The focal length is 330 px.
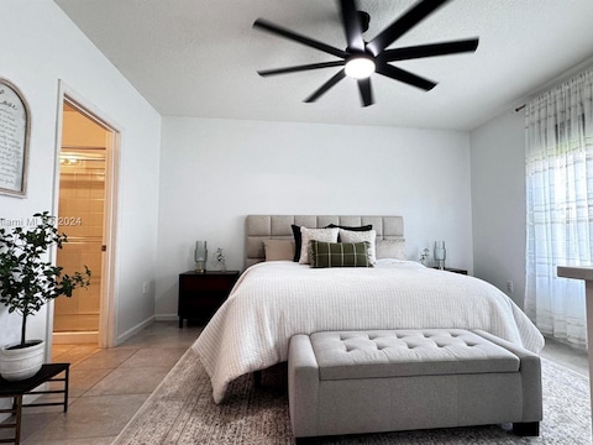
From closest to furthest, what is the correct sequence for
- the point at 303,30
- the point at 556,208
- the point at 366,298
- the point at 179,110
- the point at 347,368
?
the point at 347,368, the point at 366,298, the point at 303,30, the point at 556,208, the point at 179,110

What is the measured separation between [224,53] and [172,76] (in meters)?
0.73

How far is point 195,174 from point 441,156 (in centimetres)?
340

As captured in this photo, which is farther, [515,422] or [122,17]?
[122,17]

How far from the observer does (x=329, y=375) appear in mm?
1543

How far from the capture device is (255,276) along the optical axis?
2.49 m

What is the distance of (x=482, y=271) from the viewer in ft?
14.3

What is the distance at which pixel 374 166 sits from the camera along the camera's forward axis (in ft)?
14.9

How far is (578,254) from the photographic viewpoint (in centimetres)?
280

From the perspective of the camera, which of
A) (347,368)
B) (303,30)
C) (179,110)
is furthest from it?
(179,110)

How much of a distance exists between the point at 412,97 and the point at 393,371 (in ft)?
9.90

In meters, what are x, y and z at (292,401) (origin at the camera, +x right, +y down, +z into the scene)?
(-0.02, 0.87, 1.62)

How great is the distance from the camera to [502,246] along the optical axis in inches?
156

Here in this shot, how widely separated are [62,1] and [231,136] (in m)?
2.23

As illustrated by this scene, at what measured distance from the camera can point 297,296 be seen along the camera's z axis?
2081 mm

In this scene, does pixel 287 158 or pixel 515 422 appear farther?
pixel 287 158

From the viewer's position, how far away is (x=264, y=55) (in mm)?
2832

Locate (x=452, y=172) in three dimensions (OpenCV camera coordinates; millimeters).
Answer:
(2263, -720, 4625)

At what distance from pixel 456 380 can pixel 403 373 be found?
0.89 ft

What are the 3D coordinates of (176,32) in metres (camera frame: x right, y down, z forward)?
(-0.90, -1.44, 2.58)

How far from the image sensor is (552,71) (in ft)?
9.55

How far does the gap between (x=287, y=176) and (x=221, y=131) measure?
1023 mm

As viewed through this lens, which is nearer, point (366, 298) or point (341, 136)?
point (366, 298)
